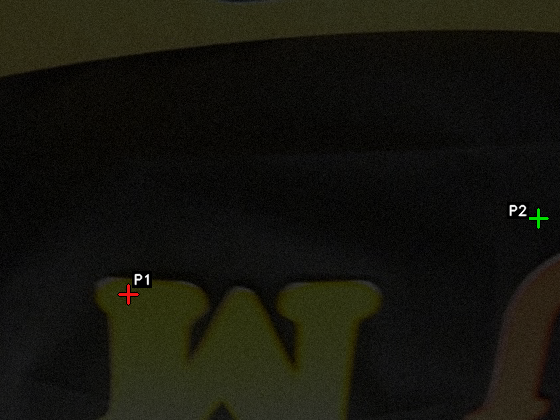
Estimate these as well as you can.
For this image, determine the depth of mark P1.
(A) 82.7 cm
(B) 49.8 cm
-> (B) 49.8 cm
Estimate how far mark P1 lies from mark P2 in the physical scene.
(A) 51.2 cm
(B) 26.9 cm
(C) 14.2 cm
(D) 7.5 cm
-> (A) 51.2 cm
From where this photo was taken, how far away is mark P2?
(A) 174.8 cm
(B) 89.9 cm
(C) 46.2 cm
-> (C) 46.2 cm
